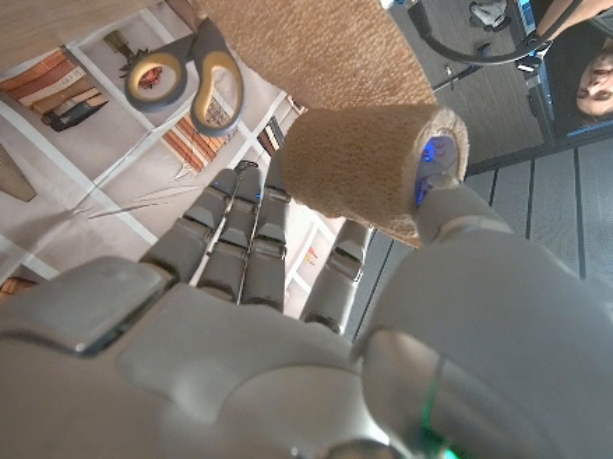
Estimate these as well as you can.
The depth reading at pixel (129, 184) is 59.4 centimetres.
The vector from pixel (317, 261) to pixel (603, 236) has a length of 131.4 centimetres.
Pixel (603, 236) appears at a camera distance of 137.8 centimetres.
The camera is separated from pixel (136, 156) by 60.4 centimetres.
